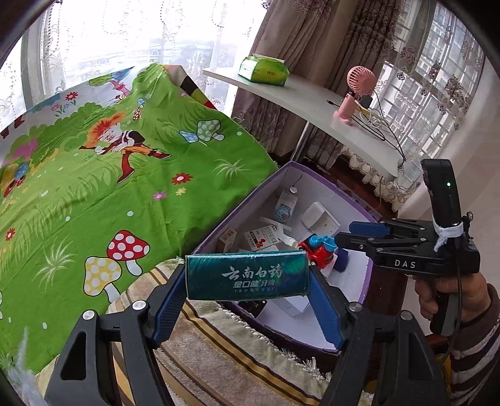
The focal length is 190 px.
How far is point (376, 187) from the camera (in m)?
1.330
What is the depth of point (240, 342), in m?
0.135
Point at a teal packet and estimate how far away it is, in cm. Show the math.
Location: (238, 275)
Edges: (246, 252), (248, 300)
Apparent size = √((248 - 246)² + (300 - 252)²) = 48 px
Actual size ≈ 2.6 cm
Distance = focal length · actual size / apparent size = 190 · 2.6 / 48 = 10.3 cm
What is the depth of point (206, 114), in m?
0.361
